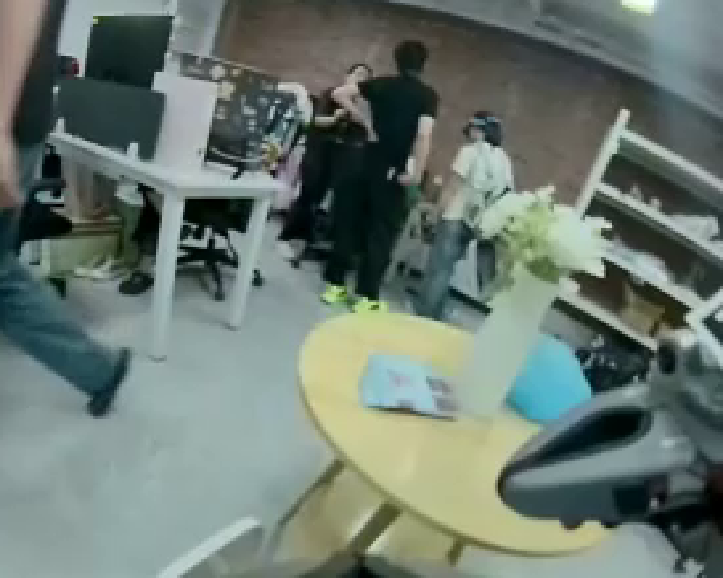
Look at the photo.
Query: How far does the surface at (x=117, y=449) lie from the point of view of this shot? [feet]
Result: The surface at (x=117, y=449) sits about 3.4 ft away.
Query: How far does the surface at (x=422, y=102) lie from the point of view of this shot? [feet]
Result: The surface at (x=422, y=102) sits about 7.5 ft away.
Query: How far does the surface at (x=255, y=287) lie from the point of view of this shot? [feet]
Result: The surface at (x=255, y=287) sits about 8.0 ft away.
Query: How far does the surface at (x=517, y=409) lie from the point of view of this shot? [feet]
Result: The surface at (x=517, y=409) sits about 2.1 ft away.
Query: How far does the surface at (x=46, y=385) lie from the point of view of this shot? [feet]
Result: The surface at (x=46, y=385) sits about 3.7 ft away.
